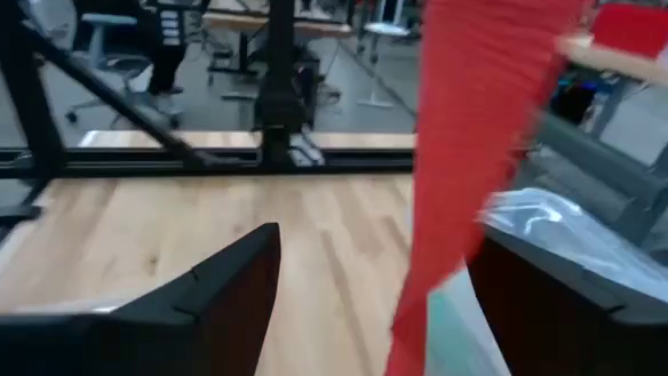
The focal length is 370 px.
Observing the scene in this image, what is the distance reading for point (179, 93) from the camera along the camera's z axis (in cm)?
319.5

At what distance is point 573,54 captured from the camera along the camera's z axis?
127.7cm

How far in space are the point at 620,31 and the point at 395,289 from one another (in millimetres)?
1230

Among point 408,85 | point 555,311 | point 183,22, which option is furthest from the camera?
point 408,85

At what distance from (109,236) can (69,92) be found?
122.19 inches

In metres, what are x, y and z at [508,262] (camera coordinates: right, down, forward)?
(0.039, 0.017, 0.082)

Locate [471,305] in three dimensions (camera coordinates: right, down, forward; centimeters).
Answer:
(10.4, 8.8, 27.6)

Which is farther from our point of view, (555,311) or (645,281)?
(645,281)

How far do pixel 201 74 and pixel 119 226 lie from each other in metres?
3.523

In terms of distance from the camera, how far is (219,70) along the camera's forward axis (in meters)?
3.615

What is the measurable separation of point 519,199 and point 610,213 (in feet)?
3.716

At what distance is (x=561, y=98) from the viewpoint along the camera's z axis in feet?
9.970

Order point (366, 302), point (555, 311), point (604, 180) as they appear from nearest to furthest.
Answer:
point (555, 311)
point (366, 302)
point (604, 180)

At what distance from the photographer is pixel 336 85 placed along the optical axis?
13.285 ft

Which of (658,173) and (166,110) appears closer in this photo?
(658,173)

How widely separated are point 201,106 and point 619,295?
3.209m

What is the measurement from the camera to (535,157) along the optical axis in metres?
1.652

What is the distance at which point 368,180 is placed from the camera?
713mm

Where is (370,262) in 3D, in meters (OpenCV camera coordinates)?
(0.050, 0.104, 0.518)

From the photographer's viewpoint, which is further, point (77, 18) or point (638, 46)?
point (77, 18)

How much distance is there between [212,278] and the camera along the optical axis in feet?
0.231

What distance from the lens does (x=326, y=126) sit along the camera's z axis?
300.0 cm

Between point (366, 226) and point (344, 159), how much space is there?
0.667ft
